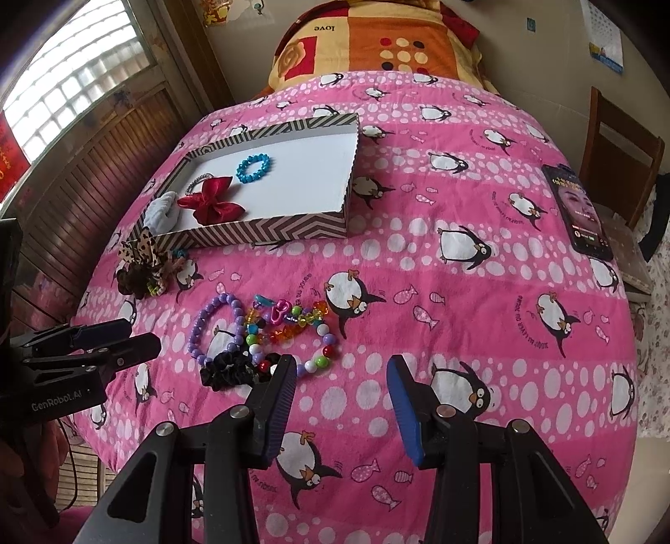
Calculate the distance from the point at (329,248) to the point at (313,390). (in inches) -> Approximately 5.2in.
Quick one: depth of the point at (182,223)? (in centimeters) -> Approximately 31.6cm.
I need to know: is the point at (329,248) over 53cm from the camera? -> No.
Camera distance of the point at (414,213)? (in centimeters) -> Approximately 24.9cm.
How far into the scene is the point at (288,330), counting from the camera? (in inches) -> Approximately 8.2in.
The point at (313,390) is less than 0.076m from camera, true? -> No.
